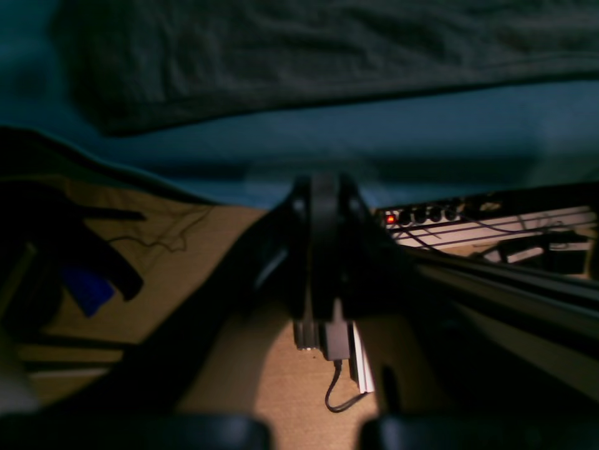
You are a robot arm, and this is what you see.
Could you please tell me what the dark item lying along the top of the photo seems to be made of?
Fabric, it seems.

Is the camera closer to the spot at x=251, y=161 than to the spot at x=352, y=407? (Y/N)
Y.

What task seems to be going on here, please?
Possibly handling or folding cloth.

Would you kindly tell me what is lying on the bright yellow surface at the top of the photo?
The surface at the top is actually blue rather than yellow, and a dark piece of cloth is lying on it.

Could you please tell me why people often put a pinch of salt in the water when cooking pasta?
Salting the water seasons the pasta as it cooks, so it tastes better.

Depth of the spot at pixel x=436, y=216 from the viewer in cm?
96.8 centimetres.

